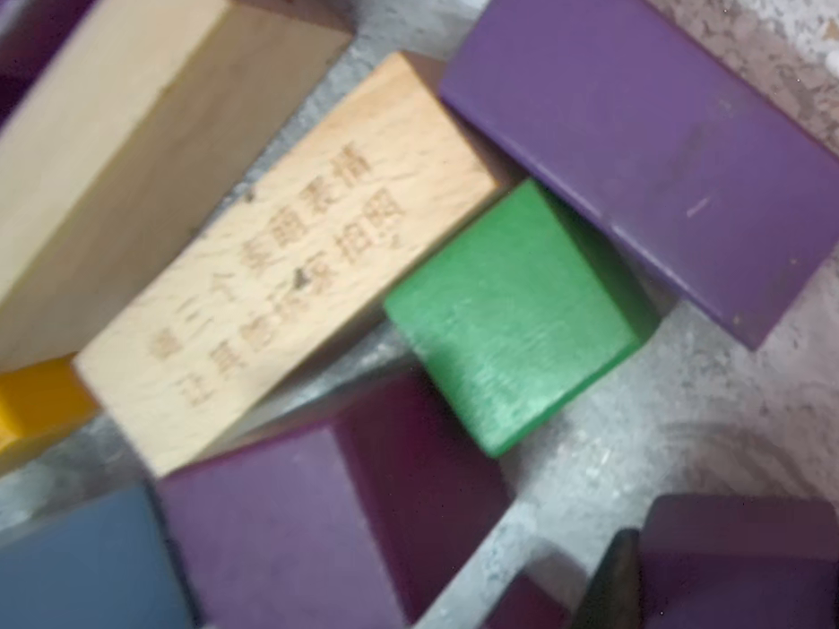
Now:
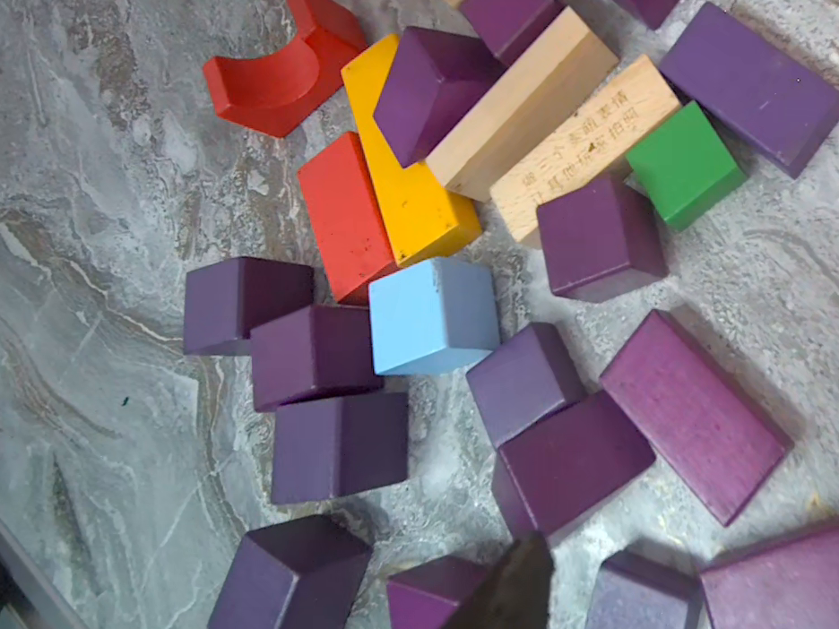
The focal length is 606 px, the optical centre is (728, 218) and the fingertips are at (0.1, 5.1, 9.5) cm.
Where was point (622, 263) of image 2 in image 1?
[380, 607]
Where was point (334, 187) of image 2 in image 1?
out of view
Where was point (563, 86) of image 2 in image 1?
[198, 129]
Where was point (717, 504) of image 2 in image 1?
out of view
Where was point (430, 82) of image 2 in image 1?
out of view
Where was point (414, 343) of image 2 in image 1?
out of view
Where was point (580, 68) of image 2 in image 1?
[233, 85]
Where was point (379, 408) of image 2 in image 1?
out of view
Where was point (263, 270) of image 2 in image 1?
out of view
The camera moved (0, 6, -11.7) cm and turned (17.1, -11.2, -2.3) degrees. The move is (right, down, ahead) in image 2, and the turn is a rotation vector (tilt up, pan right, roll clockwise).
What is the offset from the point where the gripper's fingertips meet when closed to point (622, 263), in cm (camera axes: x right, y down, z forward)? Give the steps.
Same point in image 1: (380, 607)
Lens distortion: small
Without the rotation = (380, 607) rotated by (-17.1, 11.2, 2.3) degrees = (433, 850)
Disparity in y = 850 - 263 = 587 px
Pixels from centre = 850 - 218 = 632 px
Depth = (focal length * move down - pixels from centre * move ahead) / disparity = (606 * 6 - 632 * (-11.7)) / 587 = (3636 - (-7394.4)) / 587 = 11030.4 / 587 = 18.8 cm
Right of the camera = (x - centre x) * depth / focal length = (622 - 728) * 18.8 / 606 = -3.3 cm
Down from the camera = (y - centre y) * depth / focal length = (263 - 218) * 18.8 / 606 = 1.4 cm
Offset = (right, down, depth) - fingertips = (-3.3, 1.4, 18.8) - (0.1, 5.1, 9.5) = (-3.4, -3.7, 9.3) cm
Between the fingers? no
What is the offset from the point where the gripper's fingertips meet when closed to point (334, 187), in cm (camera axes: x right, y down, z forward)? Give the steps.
Same point in image 1: out of view, so can't triangulate
Depth by eye ≈ 24.4 cm
Right of the camera = (x - centre x) * depth / focal length = (334 - 728) * 24.4 / 606 = -15.9 cm
Down from the camera = (y - centre y) * depth / focal length = (187 - 218) * 24.4 / 606 = -1.2 cm
Offset = (right, down, depth) - fingertips = (-15.9, -1.2, 24.4) - (0.1, 5.1, 9.5) = (-16.0, -6.3, 14.9) cm
Between the fingers? no
